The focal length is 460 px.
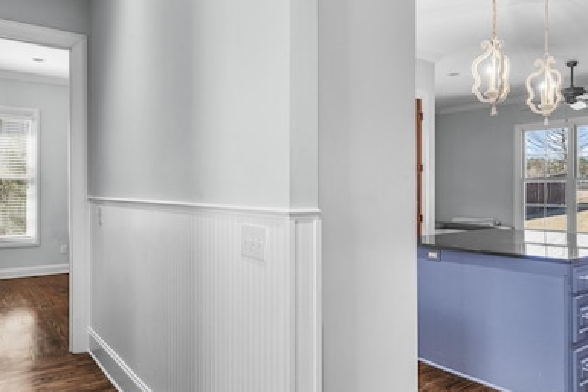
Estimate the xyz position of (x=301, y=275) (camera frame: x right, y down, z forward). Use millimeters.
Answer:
(20, 239, 1384)

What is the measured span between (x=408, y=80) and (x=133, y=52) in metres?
1.54

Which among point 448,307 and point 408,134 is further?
point 448,307

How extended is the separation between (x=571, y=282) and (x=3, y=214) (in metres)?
6.20

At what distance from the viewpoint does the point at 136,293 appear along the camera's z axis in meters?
2.44

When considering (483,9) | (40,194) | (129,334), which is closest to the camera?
(129,334)

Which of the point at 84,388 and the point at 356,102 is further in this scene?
the point at 84,388

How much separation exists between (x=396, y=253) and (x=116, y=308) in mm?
1837

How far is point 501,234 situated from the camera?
3.68 m

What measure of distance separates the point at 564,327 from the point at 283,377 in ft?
6.00

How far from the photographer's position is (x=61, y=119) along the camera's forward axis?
6136 millimetres

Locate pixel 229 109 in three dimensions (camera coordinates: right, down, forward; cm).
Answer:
(-24, -31, 164)

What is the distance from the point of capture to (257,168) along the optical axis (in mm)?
1498

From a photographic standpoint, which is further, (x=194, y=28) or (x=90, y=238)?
(x=90, y=238)

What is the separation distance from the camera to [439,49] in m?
5.33

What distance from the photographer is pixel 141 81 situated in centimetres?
237

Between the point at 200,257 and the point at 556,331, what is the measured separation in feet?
6.45

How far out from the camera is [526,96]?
25.3 feet

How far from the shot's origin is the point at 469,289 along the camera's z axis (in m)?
2.93

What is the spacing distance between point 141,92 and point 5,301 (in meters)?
3.60

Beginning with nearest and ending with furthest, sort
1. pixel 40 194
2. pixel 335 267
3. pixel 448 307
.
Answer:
1. pixel 335 267
2. pixel 448 307
3. pixel 40 194

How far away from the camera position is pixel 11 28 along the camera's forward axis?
9.71ft

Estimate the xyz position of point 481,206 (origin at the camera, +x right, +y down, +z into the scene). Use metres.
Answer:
(3.41, 0.20, 8.65)
